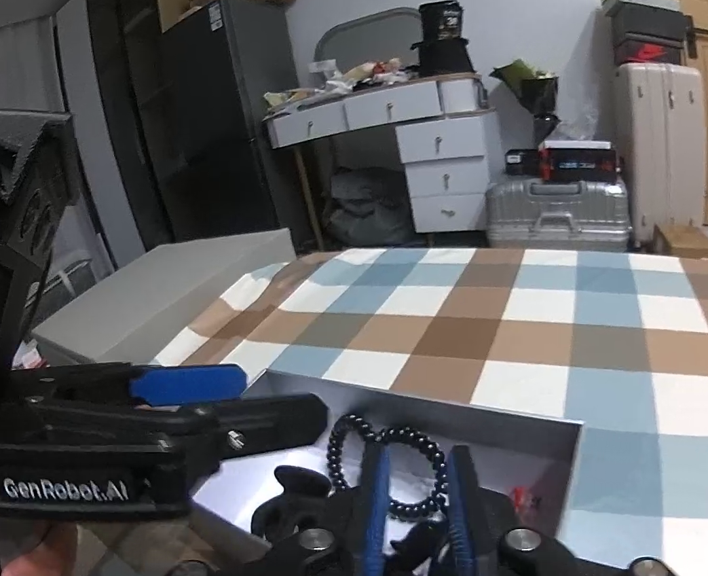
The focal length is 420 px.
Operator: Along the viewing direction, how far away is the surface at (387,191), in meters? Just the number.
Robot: 1.925
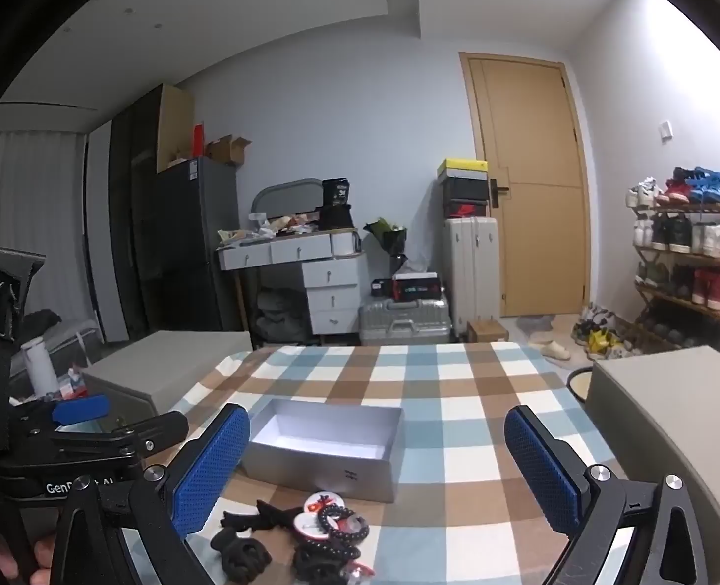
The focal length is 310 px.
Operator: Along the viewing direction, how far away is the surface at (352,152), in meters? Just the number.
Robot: 2.082
